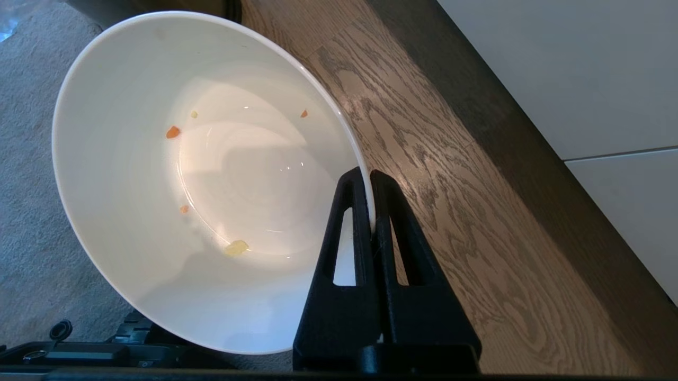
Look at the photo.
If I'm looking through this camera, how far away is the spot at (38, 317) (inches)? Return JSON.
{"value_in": 25.0}
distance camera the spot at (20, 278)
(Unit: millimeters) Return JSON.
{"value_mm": 637}
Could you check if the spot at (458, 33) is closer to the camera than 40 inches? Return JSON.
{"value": true}
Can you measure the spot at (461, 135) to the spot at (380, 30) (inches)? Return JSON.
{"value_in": 9.6}
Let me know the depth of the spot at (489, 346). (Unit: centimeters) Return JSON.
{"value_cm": 62.5}
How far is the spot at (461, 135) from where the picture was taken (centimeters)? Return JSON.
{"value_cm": 62.1}
